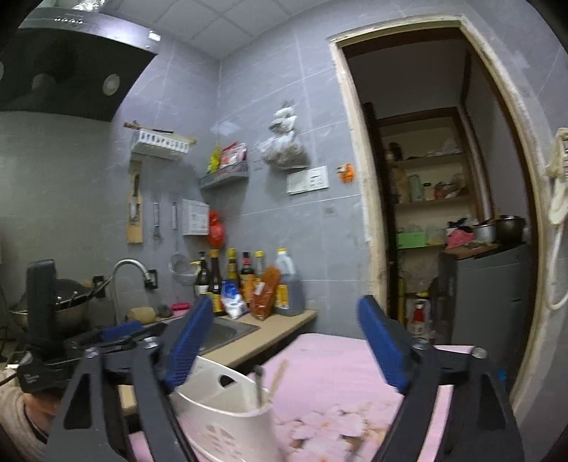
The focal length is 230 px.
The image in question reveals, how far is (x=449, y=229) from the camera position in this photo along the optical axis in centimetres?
148.9

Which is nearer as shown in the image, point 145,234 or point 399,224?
point 145,234

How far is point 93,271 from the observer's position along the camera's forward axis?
601 millimetres

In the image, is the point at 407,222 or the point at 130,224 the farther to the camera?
the point at 407,222

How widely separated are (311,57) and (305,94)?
0.784 feet

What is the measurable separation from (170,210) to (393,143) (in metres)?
1.914

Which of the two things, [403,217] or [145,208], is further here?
[403,217]

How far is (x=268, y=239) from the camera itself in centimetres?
96.8

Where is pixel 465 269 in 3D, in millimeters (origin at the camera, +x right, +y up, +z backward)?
(849, -171, -795)

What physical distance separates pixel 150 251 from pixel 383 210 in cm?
96.5

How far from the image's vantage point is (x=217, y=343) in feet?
1.880

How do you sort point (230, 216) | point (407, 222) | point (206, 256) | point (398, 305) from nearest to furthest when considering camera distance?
point (206, 256)
point (230, 216)
point (398, 305)
point (407, 222)

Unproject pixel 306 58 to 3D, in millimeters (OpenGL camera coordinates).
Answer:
(111, 838, -862)

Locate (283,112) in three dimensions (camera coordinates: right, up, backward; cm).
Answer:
(0.0, 49.4, -85.2)

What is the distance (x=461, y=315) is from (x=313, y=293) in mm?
769

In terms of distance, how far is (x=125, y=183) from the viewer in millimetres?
743

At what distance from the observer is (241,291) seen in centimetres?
94.3

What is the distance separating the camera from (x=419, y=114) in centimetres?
159.9

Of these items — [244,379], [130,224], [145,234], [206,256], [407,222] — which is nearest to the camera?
[244,379]

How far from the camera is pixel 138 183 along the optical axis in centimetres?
79.7

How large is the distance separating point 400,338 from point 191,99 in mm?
1366

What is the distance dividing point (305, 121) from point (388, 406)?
3.174 feet

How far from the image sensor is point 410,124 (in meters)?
1.717
